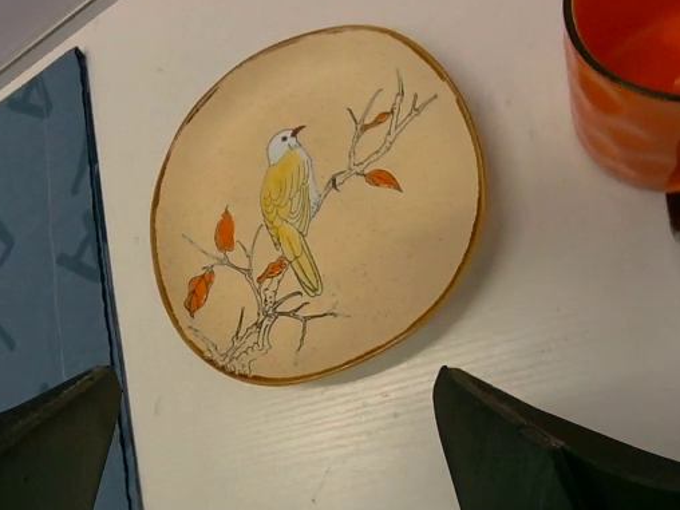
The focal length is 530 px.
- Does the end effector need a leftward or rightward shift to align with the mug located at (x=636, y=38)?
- Right
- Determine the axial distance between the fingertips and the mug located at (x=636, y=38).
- Around 6.6 in
